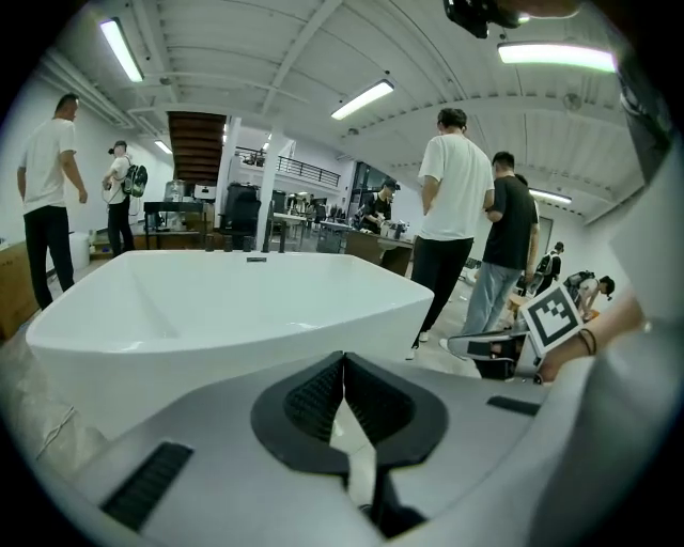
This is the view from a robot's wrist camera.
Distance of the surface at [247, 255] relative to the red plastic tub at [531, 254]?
not in view
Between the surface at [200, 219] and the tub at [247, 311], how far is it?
approximately 3.25 meters
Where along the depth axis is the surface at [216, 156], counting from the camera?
approximately 2.83 meters
